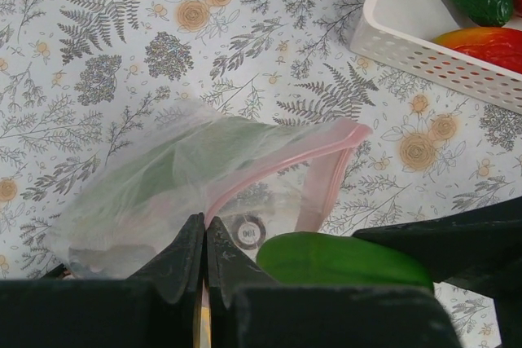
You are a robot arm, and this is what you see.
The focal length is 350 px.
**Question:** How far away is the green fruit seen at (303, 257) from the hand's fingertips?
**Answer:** 5.3 cm

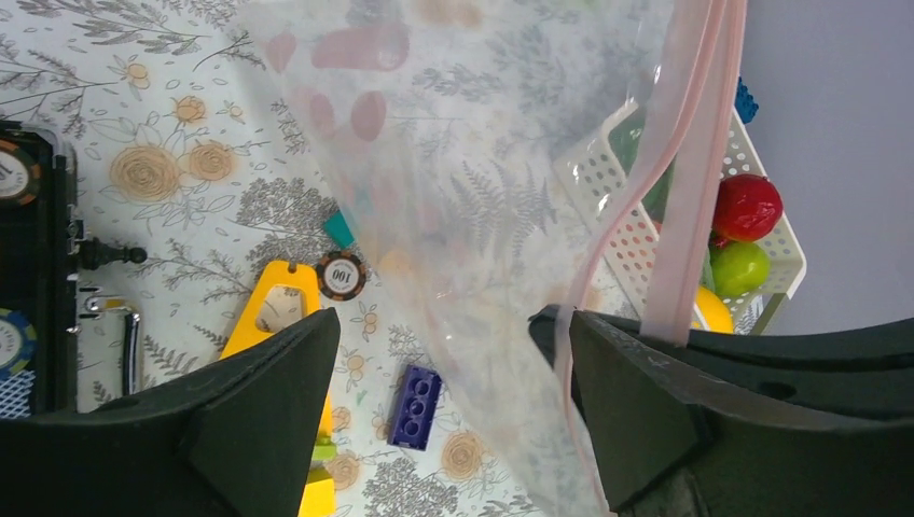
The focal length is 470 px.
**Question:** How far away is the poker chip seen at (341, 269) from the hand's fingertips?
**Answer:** 23.6 cm

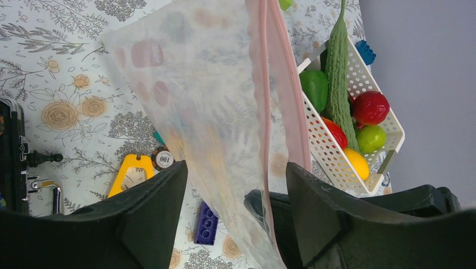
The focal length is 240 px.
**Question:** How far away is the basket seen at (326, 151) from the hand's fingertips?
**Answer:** 37.7 cm

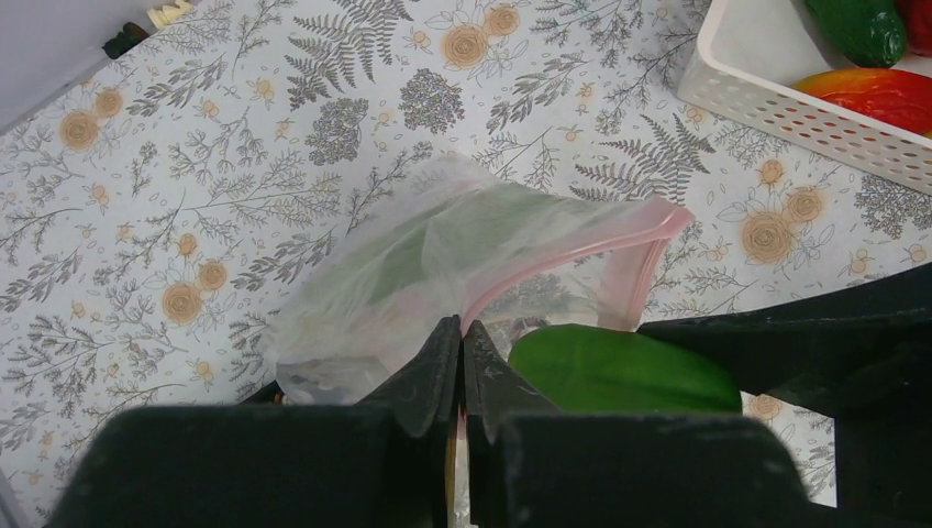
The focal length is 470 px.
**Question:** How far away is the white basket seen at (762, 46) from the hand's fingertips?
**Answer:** 41.5 cm

